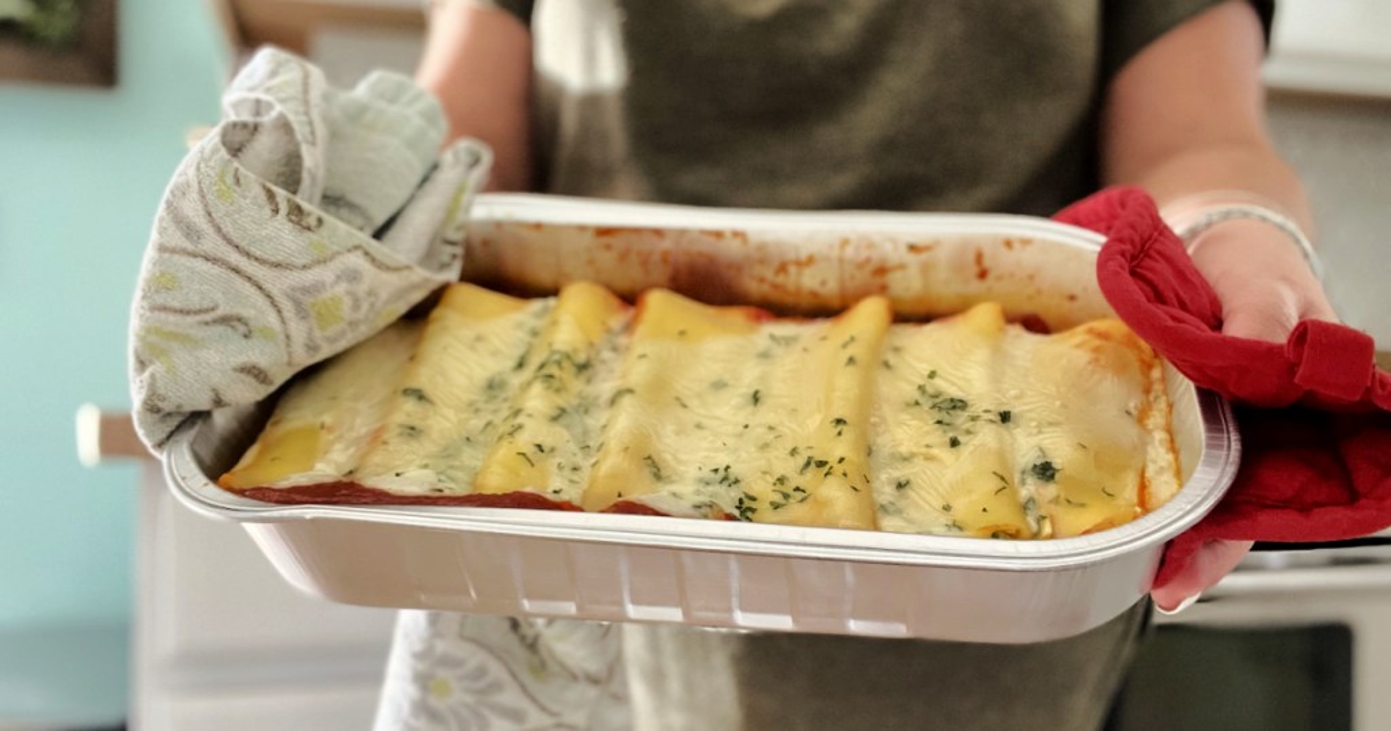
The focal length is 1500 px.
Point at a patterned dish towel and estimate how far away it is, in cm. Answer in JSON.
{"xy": [292, 235], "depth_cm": 51.9}
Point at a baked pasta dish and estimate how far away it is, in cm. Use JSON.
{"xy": [734, 415], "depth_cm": 55.9}
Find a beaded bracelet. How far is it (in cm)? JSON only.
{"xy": [1234, 209], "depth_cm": 56.0}
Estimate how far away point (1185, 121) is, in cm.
65.2
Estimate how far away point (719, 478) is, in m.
0.525
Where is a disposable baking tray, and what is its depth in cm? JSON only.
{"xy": [698, 546], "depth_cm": 46.2}
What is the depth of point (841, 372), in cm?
55.1
